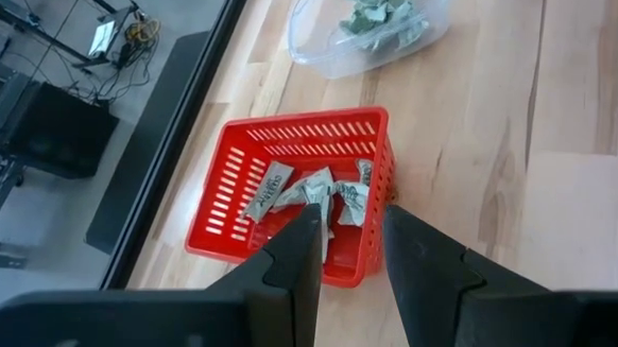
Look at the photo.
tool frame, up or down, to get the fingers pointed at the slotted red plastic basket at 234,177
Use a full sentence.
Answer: To aim directly at the slotted red plastic basket at 234,177, the end effector must shift, in its own frame, down.
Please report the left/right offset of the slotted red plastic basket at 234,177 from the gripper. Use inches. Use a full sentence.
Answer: Measured left/right from the fingertips, the slotted red plastic basket at 234,177 sits 3.4 inches left.
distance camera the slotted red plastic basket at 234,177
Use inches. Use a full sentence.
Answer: The depth of the slotted red plastic basket at 234,177 is 11.7 inches.
